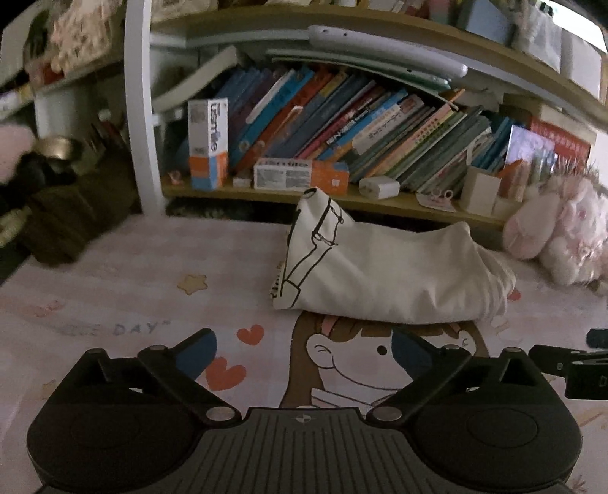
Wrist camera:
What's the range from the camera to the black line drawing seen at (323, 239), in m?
Around 0.288 meters.

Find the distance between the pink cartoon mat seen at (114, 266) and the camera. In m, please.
It's roughly 0.315 meters from the lens.

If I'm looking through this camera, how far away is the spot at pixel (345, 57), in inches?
I'd say 12.5 inches.

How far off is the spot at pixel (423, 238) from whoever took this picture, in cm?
The camera is 33.6 centimeters from the spot at pixel (423, 238).

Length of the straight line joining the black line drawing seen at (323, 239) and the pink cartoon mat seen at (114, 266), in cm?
That's roughly 27.5 centimeters.

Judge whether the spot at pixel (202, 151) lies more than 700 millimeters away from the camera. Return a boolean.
false

